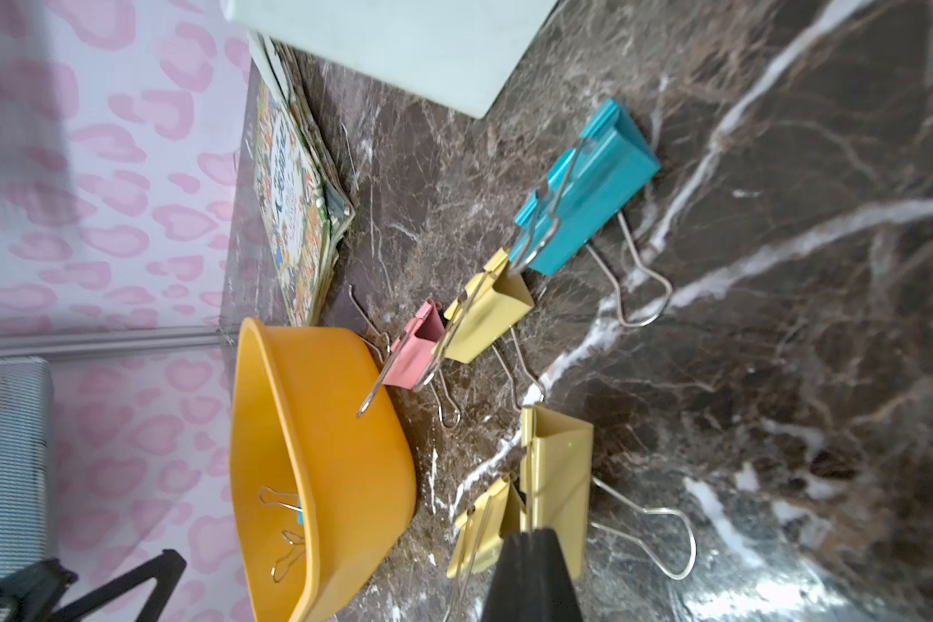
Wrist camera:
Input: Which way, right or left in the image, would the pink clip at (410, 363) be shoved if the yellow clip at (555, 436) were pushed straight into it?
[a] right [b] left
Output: b
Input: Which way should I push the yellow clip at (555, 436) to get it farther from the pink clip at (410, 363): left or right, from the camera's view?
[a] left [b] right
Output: b
